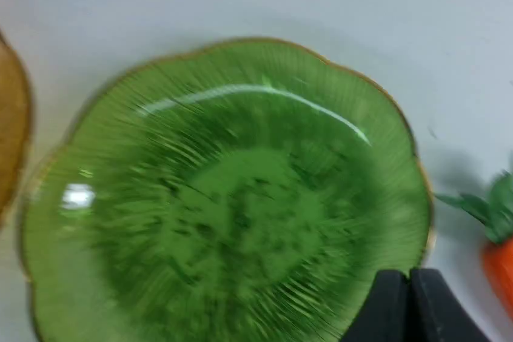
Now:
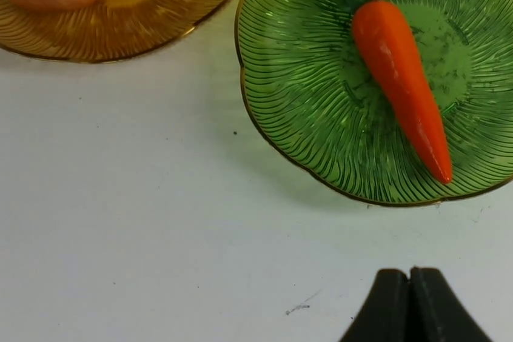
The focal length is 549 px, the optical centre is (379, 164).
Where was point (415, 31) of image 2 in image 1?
[259, 183]
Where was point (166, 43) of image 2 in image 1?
out of view
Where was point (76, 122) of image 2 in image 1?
out of view
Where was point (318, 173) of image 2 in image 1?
out of view
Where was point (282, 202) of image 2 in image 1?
out of view
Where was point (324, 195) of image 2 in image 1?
out of view
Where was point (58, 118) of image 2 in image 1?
out of view
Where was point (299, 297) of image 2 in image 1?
out of view
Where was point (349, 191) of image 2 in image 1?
out of view
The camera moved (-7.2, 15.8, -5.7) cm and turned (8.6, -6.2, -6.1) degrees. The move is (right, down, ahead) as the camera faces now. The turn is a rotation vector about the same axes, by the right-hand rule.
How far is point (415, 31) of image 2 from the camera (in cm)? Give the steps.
Same point in image 1: (259, 183)
Lens distortion: small
Corrected for the turn = (259, 183) rotated by (-8.6, 6.2, 6.1) degrees = (313, 256)
Disparity in y = 256 − 31 = 225 px
Pixels from centre = 256 − 164 = 92 px
Depth = (focal length × move down − pixels from centre × move ahead) ÷ disparity = (549 × 15.8 − 92 × (-5.7)) ÷ 225 = (8674.2 − (-524.4)) ÷ 225 = 9198.6 ÷ 225 = 40.9 cm
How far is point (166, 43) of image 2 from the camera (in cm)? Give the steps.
Same point in image 1: out of view, so can't triangulate
Depth by eye ≈ 39.3 cm
